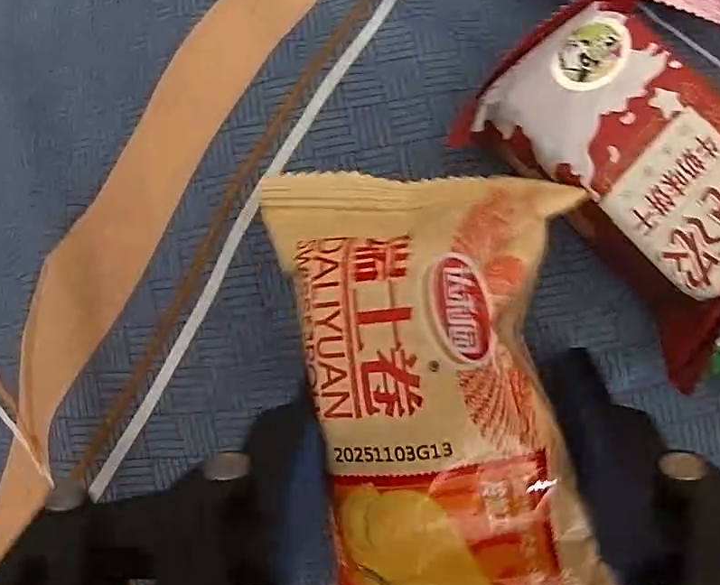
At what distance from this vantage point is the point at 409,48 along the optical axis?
0.426 ft

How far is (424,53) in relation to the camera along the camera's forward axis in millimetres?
129

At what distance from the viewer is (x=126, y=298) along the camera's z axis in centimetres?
13.9

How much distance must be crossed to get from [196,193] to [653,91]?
11.1 cm

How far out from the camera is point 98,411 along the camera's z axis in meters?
0.139

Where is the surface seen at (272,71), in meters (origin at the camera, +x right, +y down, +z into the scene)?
(-0.024, -0.056, 0.135)

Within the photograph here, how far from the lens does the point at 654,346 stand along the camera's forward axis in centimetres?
11.8

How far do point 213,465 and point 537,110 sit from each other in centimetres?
8.9

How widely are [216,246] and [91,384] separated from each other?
0.177 feet

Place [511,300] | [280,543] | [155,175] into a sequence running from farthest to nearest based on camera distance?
[155,175] → [511,300] → [280,543]

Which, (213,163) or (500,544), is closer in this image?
(500,544)

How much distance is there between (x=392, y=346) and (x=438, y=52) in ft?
0.256

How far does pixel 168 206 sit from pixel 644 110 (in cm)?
11.7

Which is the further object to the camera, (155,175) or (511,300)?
(155,175)

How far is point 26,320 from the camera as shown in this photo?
0.145m

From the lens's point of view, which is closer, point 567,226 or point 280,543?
point 280,543

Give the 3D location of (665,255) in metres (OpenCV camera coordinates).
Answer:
(0.060, -0.006, 0.098)

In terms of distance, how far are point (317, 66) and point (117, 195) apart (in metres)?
0.065

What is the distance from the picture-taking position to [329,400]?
3.83 inches

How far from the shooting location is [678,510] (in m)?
0.066

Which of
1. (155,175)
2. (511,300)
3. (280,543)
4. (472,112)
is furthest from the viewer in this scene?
(155,175)

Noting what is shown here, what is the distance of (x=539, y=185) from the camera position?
0.097 m

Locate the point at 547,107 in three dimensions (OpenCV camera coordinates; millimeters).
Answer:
(37, -37, 102)
